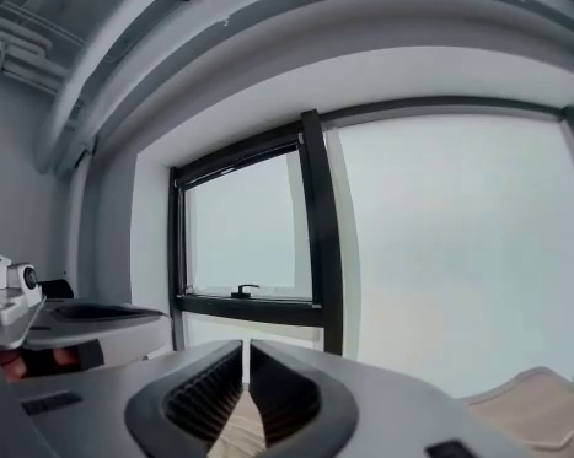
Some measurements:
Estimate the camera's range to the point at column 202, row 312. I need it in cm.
Its depth is about 89.1 cm.
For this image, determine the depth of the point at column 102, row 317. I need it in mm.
The depth is 63 mm.
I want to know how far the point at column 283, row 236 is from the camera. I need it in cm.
It's 89.0 cm away.
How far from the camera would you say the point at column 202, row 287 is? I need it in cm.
Maybe 99.6 cm.
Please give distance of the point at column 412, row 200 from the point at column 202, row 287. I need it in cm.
Just about 117.1 cm.
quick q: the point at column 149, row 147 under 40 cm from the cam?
no
